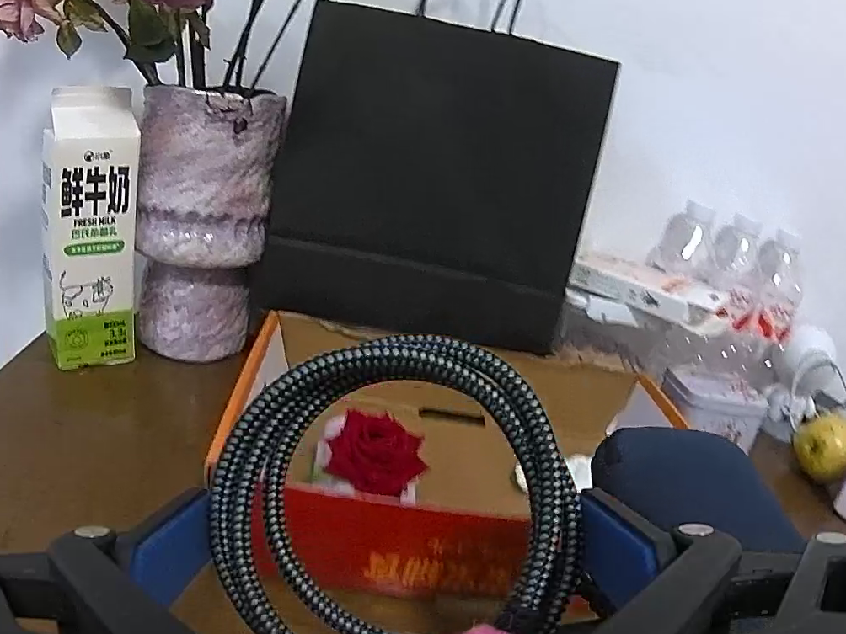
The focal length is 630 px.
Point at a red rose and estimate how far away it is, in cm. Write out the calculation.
Location: (373, 452)
Edges: (340, 431), (412, 480)
Size in the image = sqrt((412 - 340)^2 + (480 - 431)^2) = 87 px
Physical size ≈ 4.9 cm
Depth = focal length * physical size / size in the image = 630 * 4.9 / 87 = 35.5 cm
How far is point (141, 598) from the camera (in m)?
0.075
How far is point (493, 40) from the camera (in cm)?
44.4
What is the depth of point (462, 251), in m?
0.503
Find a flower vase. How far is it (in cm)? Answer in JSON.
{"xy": [210, 145], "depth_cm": 45.5}
